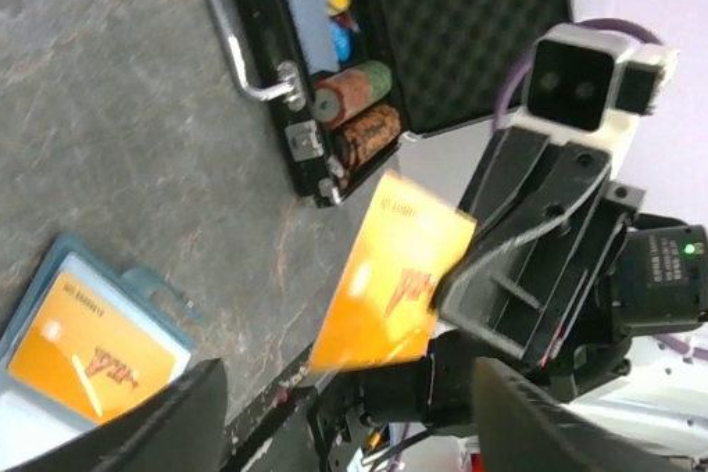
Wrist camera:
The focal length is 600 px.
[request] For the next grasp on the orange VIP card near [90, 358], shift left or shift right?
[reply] left
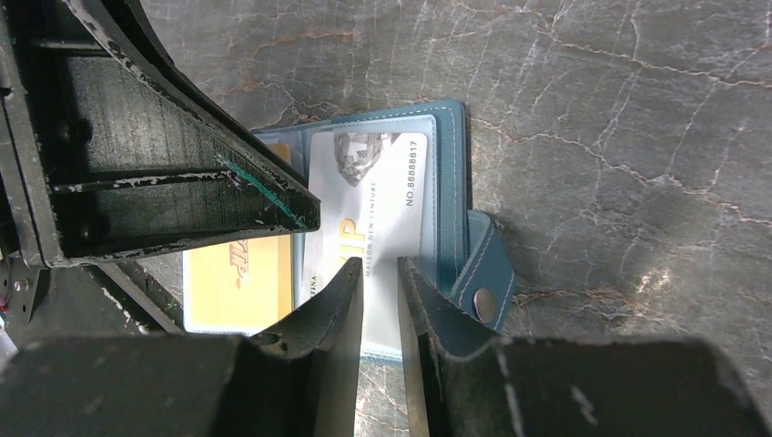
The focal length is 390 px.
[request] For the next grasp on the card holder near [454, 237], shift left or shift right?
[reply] right
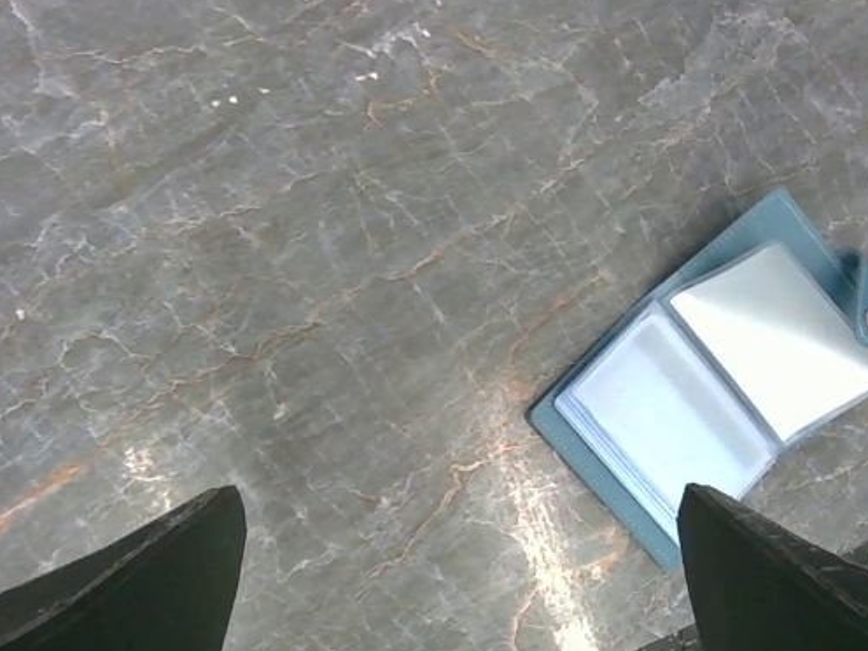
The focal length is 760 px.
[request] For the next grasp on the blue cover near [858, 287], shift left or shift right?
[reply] right
